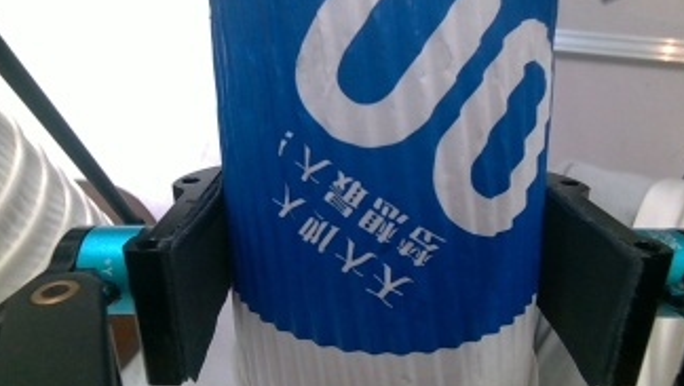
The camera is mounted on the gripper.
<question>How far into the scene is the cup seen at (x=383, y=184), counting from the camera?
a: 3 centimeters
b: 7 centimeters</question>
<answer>b</answer>
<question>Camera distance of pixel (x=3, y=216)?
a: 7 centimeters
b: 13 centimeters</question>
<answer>b</answer>
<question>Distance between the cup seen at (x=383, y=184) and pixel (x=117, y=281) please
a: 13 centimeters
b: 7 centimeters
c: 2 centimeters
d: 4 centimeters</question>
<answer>d</answer>
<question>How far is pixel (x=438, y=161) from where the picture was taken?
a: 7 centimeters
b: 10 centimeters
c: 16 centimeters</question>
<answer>a</answer>
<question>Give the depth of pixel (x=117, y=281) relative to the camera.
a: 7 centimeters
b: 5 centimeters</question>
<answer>a</answer>
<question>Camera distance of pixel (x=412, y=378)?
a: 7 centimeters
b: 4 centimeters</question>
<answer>a</answer>
